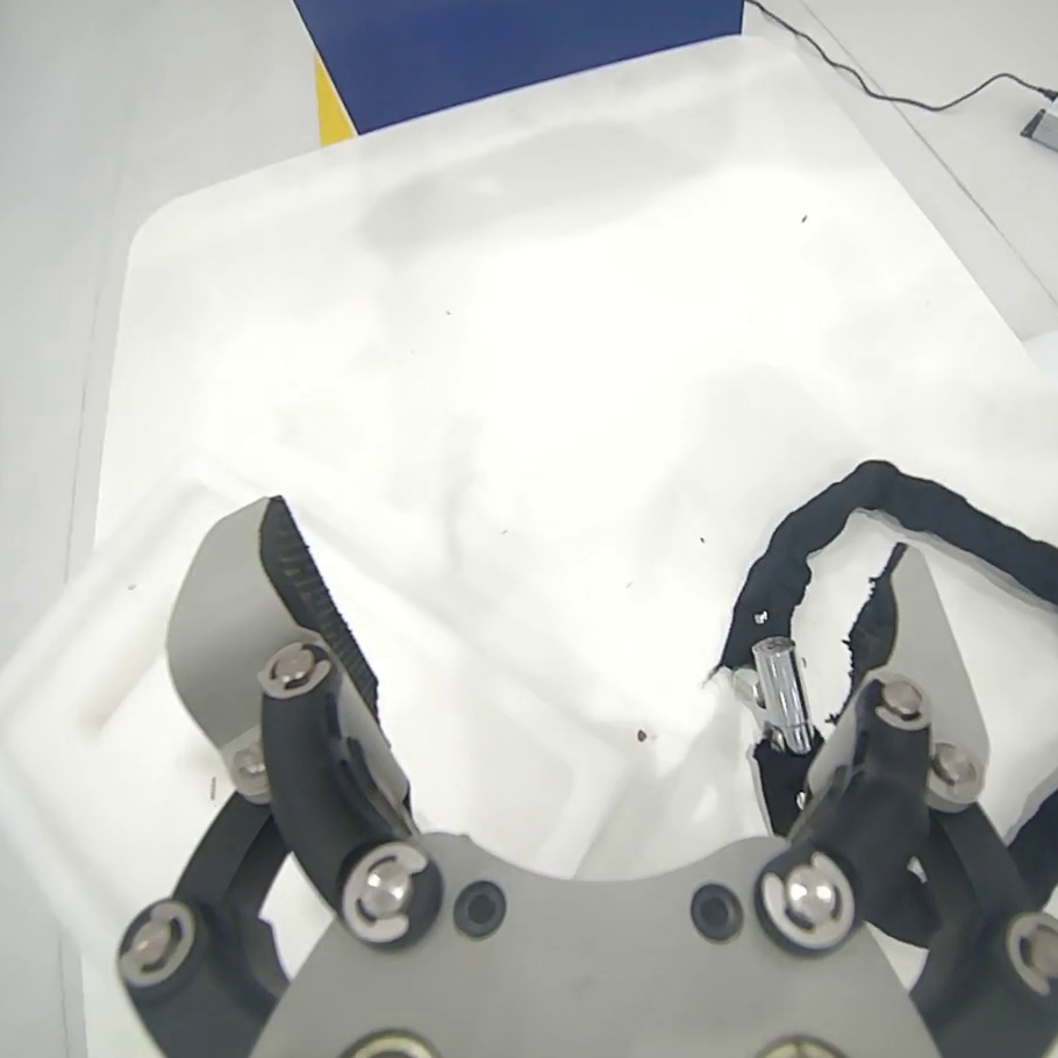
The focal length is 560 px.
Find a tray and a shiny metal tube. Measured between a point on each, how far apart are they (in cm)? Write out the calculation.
Tray: pixel (63, 697), depth ~ 27.3 cm
Shiny metal tube: pixel (781, 692), depth ~ 24.4 cm
Offset across the image ~ 36.2 cm
Depth offset = 27.3 - 24.4 = 2.9 cm
Distance = sqrt(offset across the image**2 + depth offset**2) = sqrt(36.2**2 + 2.9**2) = 36.3 cm
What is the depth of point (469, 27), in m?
0.481
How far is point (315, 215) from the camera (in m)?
0.441
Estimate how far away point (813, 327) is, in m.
0.352
